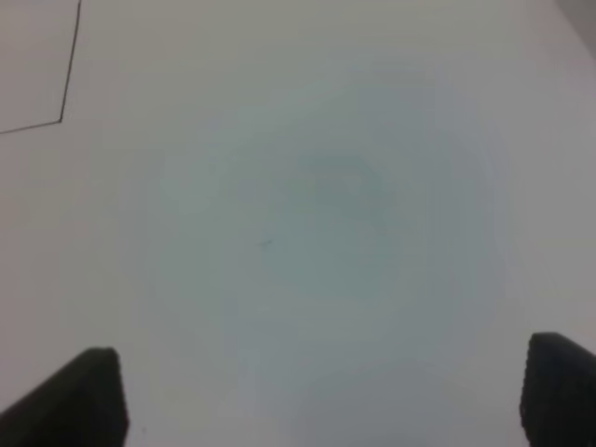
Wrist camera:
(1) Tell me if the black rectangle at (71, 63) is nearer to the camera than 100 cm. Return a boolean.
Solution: True
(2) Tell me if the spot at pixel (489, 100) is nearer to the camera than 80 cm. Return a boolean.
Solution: True
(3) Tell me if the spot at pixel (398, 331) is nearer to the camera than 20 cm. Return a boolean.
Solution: False
